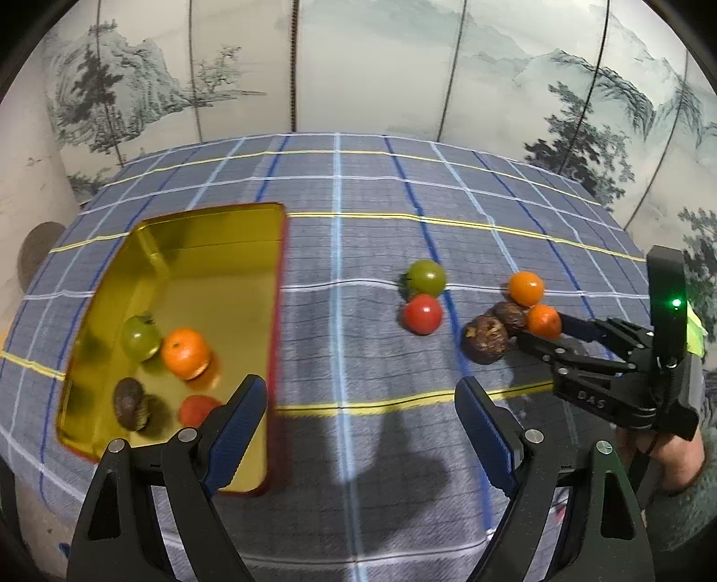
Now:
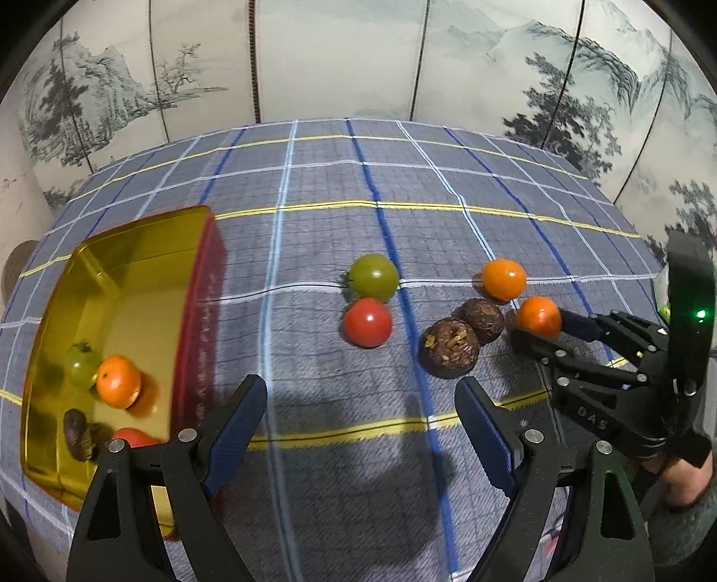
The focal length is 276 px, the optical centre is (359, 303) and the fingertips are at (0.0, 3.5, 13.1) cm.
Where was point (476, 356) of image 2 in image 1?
[505, 346]
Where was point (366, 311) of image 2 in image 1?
[423, 304]
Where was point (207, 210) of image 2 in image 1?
[281, 206]
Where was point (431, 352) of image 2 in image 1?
[472, 340]
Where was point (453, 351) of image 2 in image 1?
[490, 340]
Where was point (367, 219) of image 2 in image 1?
[414, 230]
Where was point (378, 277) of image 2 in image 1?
[432, 278]
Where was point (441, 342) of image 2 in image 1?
[480, 332]
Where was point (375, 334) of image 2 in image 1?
[431, 323]
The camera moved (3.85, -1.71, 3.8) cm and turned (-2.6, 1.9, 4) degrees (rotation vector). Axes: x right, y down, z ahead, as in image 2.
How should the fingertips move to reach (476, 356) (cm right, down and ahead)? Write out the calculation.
In image 1: (505, 346)
Lens distortion: large, but it has little effect on this depth
Without the rotation = (505, 346) rotated by (2.6, -1.9, -4) degrees = (495, 323)
Shift in y = 323 - 356 = -33 px
Pixels from centre = 323 - 303 = 20 px
Depth = (focal length · move down - pixels from centre · move ahead) / shift = (276 · (-1.71) - 20 · 3.8) / (-33) = (-471.96 - 76) / (-33) = -547.96 / (-33) = 16.6 cm
Right of the camera ≈ 7.6 cm
Down from the camera ≈ 3.5 cm
From the fingertips = (right, down, depth) - fingertips = (7.6, 3.5, 16.6) - (0.0, 3.5, 13.1) = (7.6, 0.0, 3.5) cm
Between the fingers? no
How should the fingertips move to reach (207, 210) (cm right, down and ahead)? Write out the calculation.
In image 1: (281, 206)
Lens distortion: too large to triangulate
Estimated depth ≈ 19.0 cm
Right of the camera ≈ -12.3 cm
Down from the camera ≈ -7.6 cm
From the fingertips = (right, down, depth) - fingertips = (-12.3, -7.6, 19.0) - (0.0, 3.5, 13.1) = (-12.3, -11.1, 5.9) cm
Between the fingers? no
